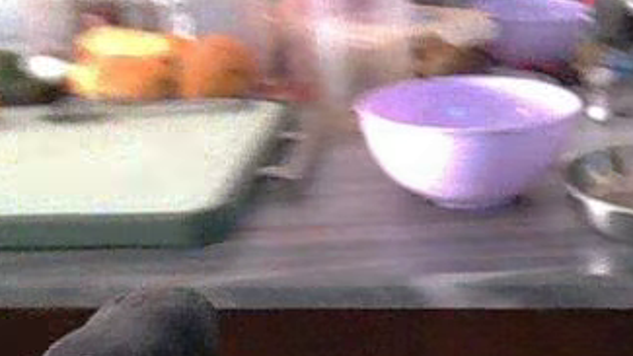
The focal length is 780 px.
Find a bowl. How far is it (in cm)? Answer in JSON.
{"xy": [462, 141], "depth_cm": 44.0}
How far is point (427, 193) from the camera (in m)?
0.479
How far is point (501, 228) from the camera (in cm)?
46.1
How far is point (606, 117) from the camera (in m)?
0.672
